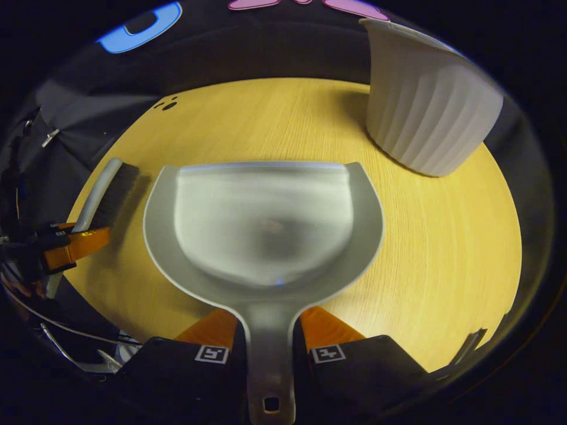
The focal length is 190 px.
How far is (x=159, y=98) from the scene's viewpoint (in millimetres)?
498

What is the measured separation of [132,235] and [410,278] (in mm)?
363

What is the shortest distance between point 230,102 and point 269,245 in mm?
406

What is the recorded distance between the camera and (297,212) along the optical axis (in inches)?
6.81

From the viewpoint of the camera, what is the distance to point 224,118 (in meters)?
0.33

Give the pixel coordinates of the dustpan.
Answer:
(261, 224)

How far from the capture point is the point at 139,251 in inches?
7.66

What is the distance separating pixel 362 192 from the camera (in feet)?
0.54

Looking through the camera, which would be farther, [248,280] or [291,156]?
[291,156]

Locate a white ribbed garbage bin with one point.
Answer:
(427, 112)

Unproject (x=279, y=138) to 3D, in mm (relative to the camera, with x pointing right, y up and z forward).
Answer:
(-5, 133, 278)

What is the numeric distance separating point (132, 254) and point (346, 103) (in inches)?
20.01

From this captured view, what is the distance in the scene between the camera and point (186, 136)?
1.020ft

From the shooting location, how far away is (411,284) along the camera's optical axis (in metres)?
0.16

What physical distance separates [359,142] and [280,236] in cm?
21.9

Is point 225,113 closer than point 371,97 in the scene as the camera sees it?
No

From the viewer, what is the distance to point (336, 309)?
15.5 cm

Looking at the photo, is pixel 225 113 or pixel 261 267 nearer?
pixel 261 267

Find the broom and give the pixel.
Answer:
(104, 195)

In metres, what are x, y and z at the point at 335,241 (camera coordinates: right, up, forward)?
(0.046, -0.028, 0.161)
